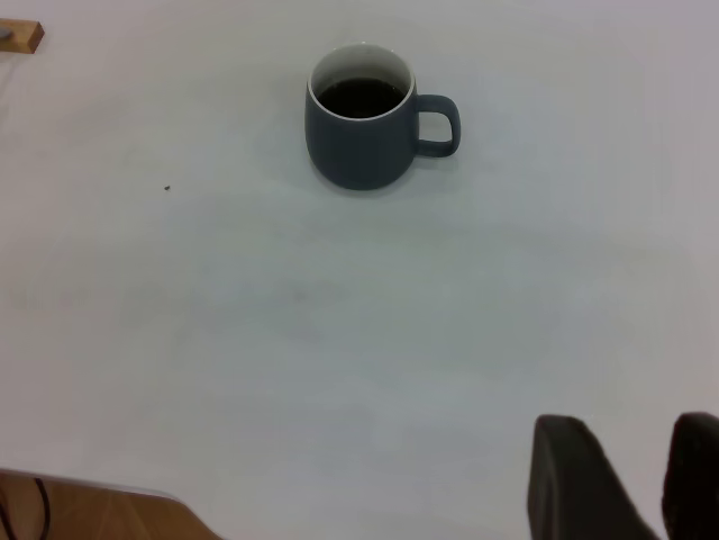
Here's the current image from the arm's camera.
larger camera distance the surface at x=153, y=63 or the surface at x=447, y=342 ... The surface at x=153, y=63.
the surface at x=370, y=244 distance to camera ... 56.3 centimeters.
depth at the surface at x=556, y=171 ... 60.2 centimeters.
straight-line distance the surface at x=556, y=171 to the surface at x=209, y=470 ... 38.0 centimeters.
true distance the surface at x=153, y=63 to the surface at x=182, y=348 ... 30.5 centimeters.
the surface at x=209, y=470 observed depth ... 46.9 centimeters.
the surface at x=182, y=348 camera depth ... 51.5 centimeters.
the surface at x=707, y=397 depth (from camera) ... 49.9 centimeters.
